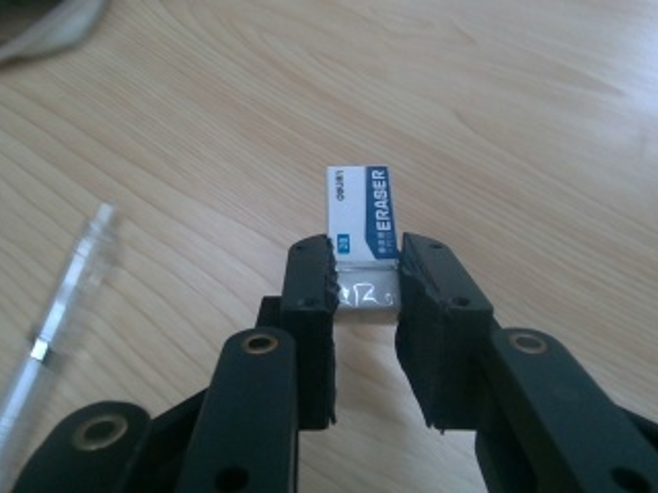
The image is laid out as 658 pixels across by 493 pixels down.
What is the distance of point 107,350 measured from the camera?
0.501ft

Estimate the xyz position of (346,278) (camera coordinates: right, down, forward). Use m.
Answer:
(0.004, 0.007, 0.095)

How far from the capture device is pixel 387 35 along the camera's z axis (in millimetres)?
229

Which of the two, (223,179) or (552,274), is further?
(223,179)

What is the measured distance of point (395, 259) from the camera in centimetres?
9.8

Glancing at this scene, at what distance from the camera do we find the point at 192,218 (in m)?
0.179

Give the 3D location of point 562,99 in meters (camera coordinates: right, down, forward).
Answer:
(0.104, -0.066, 0.199)

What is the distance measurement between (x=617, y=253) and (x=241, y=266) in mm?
136

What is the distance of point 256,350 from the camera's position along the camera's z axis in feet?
0.227

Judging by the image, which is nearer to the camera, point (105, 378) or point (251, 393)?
point (251, 393)

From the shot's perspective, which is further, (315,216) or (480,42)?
(480,42)

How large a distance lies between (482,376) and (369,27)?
0.210 m

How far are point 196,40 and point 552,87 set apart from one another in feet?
0.592

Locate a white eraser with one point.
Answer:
[362, 206]

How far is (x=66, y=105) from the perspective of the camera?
0.218 m

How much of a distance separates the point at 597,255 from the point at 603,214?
0.062 feet

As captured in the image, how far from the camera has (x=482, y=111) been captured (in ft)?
0.649

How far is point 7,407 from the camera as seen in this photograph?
5.34 inches
